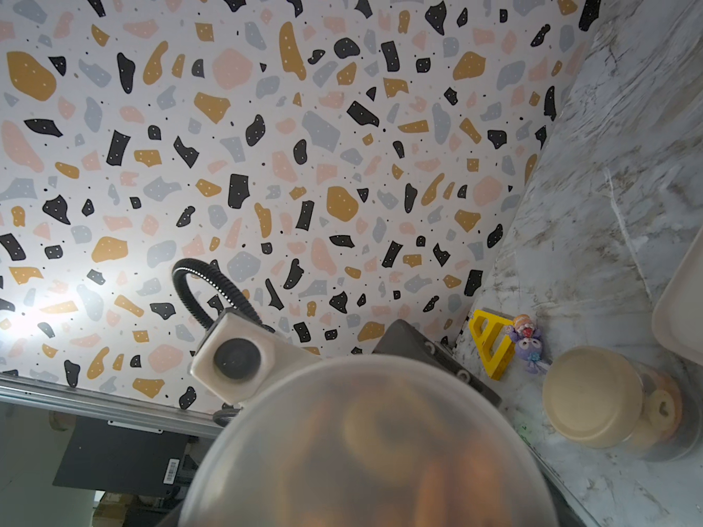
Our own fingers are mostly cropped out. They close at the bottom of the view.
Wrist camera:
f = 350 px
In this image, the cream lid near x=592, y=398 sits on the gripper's right.
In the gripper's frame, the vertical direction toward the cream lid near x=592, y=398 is down.
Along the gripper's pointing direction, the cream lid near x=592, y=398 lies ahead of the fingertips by 7.0 inches.
